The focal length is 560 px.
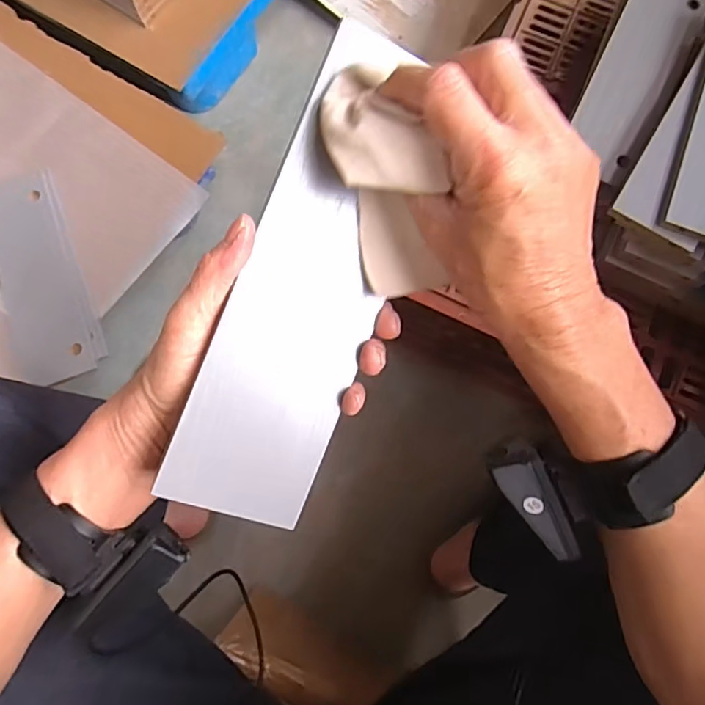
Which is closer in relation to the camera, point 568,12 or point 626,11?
point 626,11

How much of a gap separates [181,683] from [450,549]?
405 millimetres

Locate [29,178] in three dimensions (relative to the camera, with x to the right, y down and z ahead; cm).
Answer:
(-40.5, -21.9, 70.3)

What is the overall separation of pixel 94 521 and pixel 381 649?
0.513 m

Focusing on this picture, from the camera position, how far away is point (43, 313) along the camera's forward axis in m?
0.665

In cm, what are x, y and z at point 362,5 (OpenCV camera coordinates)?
(1.5, -55.1, 87.3)

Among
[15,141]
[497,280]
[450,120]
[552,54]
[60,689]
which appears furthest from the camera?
[15,141]

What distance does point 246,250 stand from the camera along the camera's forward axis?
0.941 ft

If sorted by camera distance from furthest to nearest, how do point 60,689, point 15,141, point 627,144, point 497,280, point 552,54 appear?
point 15,141 > point 552,54 > point 627,144 > point 60,689 > point 497,280

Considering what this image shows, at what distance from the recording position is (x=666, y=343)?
59.0 cm

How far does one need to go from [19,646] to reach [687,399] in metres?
0.600

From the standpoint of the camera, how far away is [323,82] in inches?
11.25

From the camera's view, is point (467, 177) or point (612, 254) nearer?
point (467, 177)

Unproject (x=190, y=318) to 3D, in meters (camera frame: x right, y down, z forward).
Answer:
(-0.084, -0.018, 0.292)

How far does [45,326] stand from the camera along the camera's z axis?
66.4 centimetres

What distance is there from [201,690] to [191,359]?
0.290 meters

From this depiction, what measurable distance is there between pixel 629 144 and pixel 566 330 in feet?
1.261

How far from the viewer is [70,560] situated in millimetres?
302

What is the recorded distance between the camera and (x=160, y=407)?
0.310m

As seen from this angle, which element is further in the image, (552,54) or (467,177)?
(552,54)

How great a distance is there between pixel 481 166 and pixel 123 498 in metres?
0.262

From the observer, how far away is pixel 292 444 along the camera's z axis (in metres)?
0.321

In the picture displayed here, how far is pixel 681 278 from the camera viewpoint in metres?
0.534
